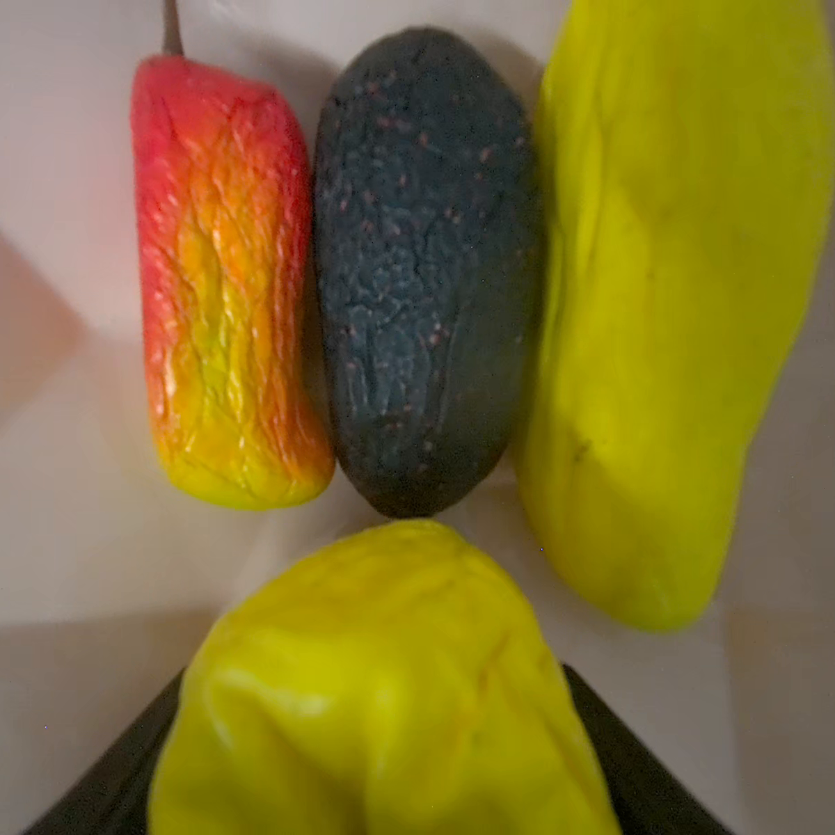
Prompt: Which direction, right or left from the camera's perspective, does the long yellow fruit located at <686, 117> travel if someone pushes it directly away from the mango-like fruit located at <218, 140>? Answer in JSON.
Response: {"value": "right"}

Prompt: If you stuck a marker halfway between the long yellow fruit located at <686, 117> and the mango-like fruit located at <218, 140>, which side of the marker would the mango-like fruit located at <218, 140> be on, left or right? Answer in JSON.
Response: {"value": "left"}

